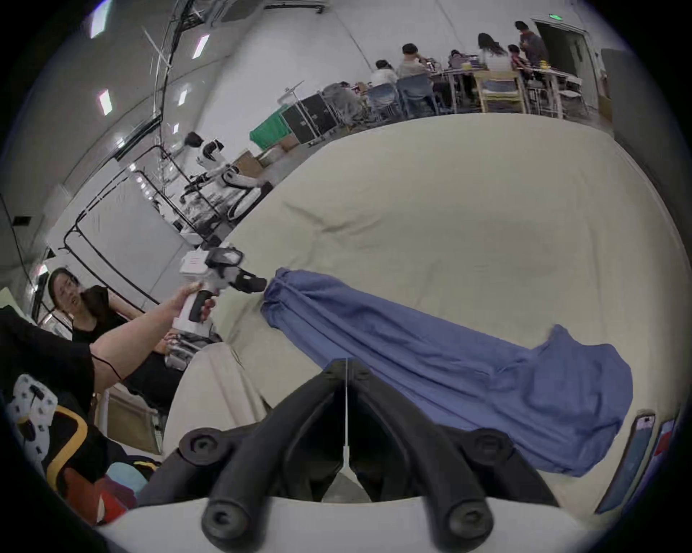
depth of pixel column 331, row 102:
279 centimeters
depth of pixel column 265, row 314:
45 centimeters
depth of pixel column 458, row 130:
65 centimeters
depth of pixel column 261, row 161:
616 centimeters
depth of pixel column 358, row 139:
113 centimeters
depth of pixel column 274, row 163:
599 centimeters
